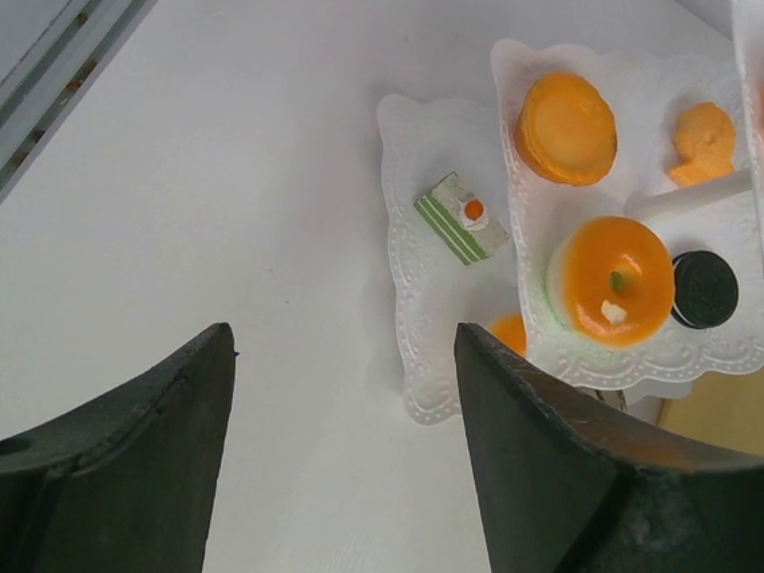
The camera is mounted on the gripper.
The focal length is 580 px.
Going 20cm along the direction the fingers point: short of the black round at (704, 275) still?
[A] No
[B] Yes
[A] No
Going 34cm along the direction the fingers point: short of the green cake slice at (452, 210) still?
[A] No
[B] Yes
[A] No
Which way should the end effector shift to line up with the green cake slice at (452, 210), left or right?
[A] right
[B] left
[A] right
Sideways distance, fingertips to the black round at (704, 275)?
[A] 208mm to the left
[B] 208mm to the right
[B] 208mm to the right
